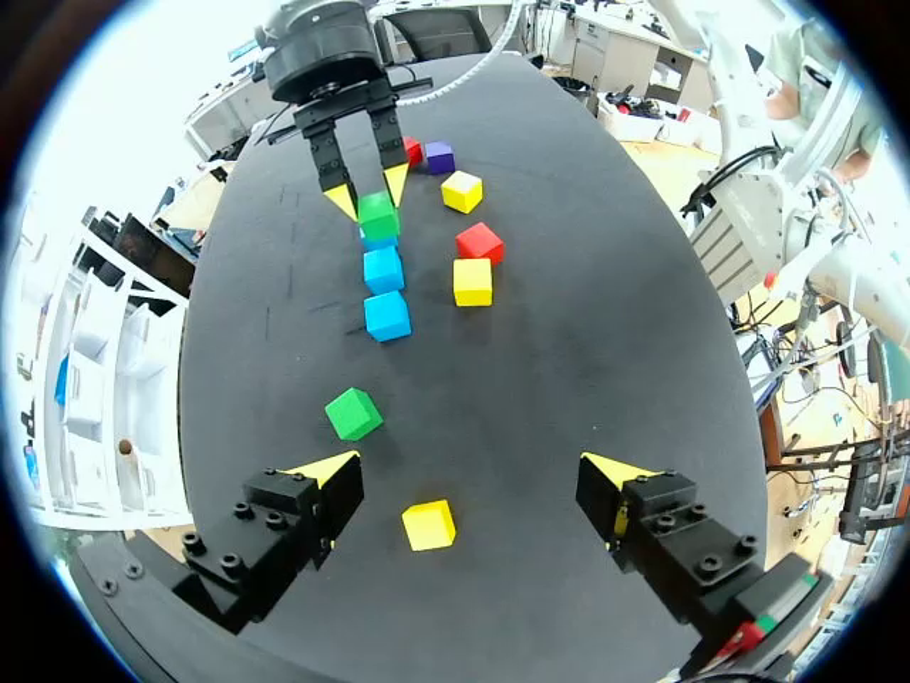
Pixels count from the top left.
[request] Give an estimate of the distance between the red cube at column 478, row 242 and the blue cube at column 387, row 309.
(A) 5.6 in
(B) 3.8 in
[reply] B
[request] Depth-wise, the yellow cube at column 428, row 522 or the blue cube at column 387, row 309: which comes first?
(A) the yellow cube
(B) the blue cube
[reply] A
[request] Check whether the width of the red cube at column 478, row 242 is under 0.8 in.
(A) No
(B) Yes
[reply] A
[request] What depth would a depth sensor at the camera report for the green cube at column 377, row 214?
(A) 8.5 in
(B) 12.4 in
[reply] A
